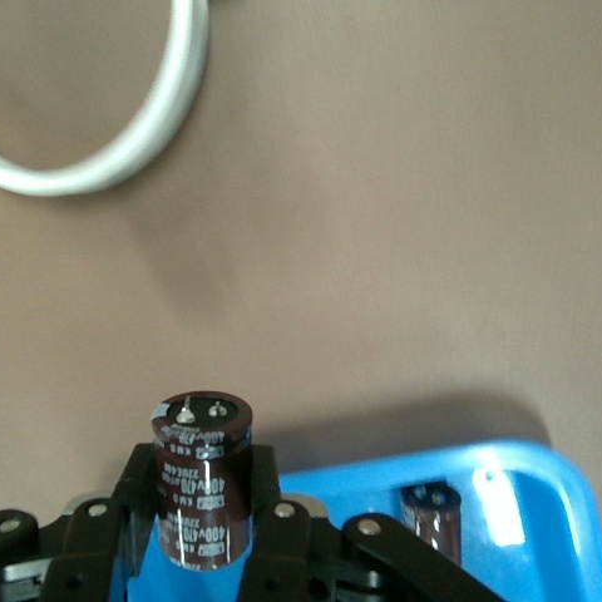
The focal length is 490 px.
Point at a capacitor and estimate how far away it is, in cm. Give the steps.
Position in the image: (202, 427)
Endpoints: (201, 391), (201, 570)
Span in the image = 570 - 391 = 179 px
Real span ≈ 5.2 cm
Distance = focal length · real span / span in the image = 490 · 5.2 / 179 = 14.2 cm
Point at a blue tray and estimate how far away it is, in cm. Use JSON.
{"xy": [532, 544], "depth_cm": 25.7}
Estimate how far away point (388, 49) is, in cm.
22.0
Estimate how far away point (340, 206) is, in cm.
24.1
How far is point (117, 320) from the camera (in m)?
0.282
